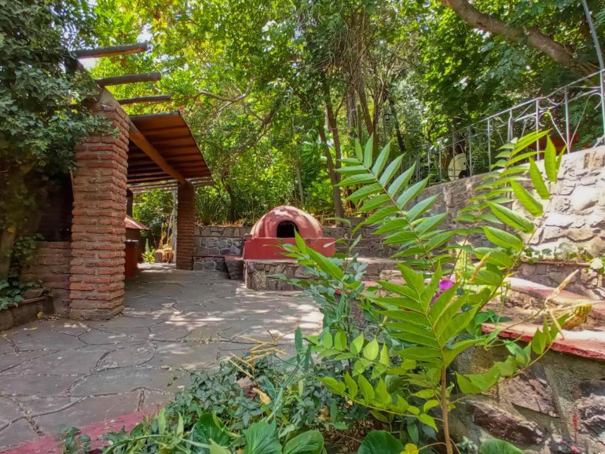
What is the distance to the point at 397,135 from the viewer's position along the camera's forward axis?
10.8 m

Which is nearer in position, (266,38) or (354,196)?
(354,196)

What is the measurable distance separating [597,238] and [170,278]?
22.5 feet

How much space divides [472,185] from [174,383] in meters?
5.05

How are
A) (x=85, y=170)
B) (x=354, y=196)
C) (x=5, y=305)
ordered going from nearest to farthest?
(x=354, y=196), (x=5, y=305), (x=85, y=170)

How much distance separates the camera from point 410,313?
71 centimetres

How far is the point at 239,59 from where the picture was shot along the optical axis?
7.56 metres

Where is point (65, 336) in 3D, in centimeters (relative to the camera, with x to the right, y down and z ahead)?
(-228, 105, 300)

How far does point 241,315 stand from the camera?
406cm

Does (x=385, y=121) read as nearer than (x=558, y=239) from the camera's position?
No

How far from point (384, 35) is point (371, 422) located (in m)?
7.99

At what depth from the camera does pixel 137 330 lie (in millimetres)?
3261

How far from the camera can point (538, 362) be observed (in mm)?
1126

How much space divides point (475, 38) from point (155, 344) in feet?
29.0

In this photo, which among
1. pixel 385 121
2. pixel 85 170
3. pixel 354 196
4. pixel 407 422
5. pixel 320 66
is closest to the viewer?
pixel 354 196

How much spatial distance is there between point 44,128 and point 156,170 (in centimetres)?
446

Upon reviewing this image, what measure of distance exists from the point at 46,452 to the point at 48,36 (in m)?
3.84

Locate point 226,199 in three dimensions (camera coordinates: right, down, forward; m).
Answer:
(-2.76, -0.99, 11.72)

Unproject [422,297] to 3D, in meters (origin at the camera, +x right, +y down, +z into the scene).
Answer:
(0.23, 0.14, 0.68)

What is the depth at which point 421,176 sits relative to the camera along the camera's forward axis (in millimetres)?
8573

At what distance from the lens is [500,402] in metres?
1.20

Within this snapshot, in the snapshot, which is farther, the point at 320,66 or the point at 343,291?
the point at 320,66

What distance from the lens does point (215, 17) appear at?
7.47 meters
